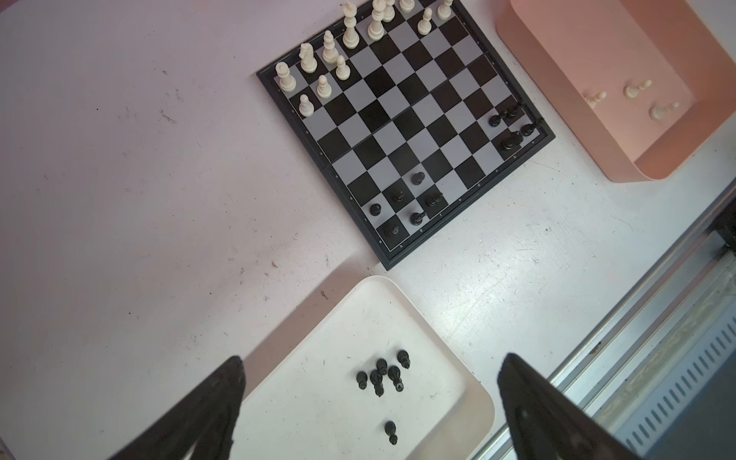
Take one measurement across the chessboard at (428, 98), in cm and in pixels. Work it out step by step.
Physical size ≈ 24.6 cm
Edge pixels: (322, 171), (496, 52)
Size in the image = √((496 - 322)² + (171 - 52)²) = 211 px
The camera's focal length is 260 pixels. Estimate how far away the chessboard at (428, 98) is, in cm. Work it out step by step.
Depth = focal length · physical size / size in the image = 260 · 24.6 / 211 = 30.3 cm
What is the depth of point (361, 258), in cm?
29.6
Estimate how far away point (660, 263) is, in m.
0.32
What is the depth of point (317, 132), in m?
0.28
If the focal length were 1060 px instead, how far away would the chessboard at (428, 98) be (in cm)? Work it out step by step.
Depth = focal length · physical size / size in the image = 1060 · 24.6 / 211 = 123.6 cm
